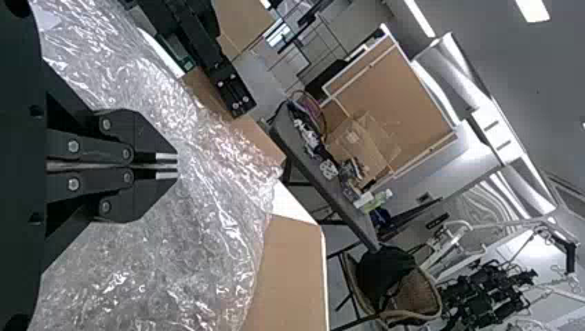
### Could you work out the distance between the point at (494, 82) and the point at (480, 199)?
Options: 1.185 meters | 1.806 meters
1.806 meters

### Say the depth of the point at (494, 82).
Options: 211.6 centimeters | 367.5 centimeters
367.5 centimeters

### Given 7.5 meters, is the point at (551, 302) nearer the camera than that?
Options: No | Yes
Yes

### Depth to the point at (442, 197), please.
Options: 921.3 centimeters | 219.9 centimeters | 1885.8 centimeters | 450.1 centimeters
450.1 centimeters

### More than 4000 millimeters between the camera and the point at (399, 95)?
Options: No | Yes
No

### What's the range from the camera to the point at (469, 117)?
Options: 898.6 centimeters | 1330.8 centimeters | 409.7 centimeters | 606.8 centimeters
409.7 centimeters

